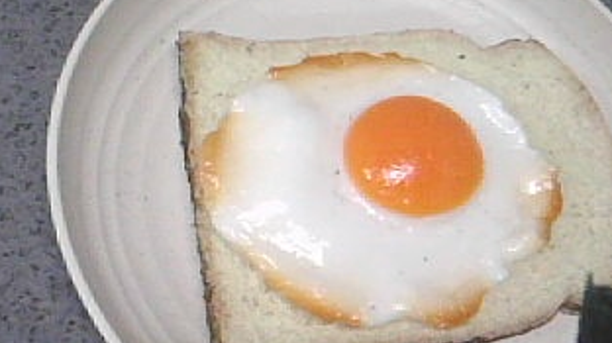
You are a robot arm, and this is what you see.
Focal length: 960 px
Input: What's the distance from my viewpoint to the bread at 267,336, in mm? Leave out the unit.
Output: 262
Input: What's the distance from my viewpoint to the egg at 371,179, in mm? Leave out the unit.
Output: 279
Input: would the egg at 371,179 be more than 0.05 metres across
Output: Yep
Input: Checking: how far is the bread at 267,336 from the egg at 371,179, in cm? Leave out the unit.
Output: 5.5
